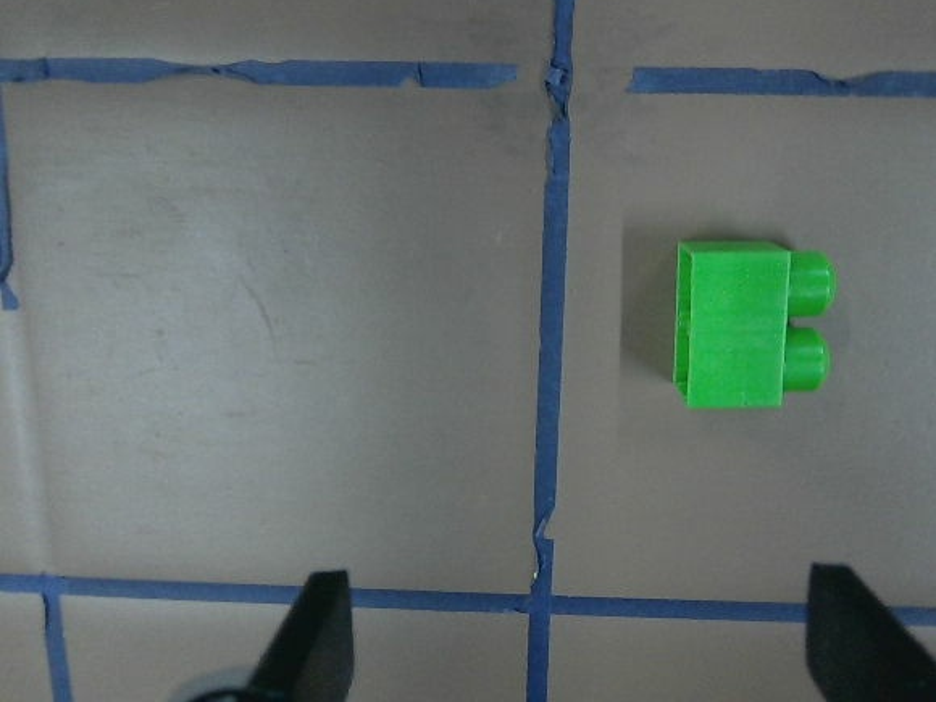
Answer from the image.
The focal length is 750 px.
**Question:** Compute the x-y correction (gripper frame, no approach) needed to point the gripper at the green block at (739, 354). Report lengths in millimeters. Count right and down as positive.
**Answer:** (73, -28)

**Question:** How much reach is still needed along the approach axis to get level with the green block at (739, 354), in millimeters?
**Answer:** 135

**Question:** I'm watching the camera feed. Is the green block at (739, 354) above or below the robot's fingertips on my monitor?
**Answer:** above

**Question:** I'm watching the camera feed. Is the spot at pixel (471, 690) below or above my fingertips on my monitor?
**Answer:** below

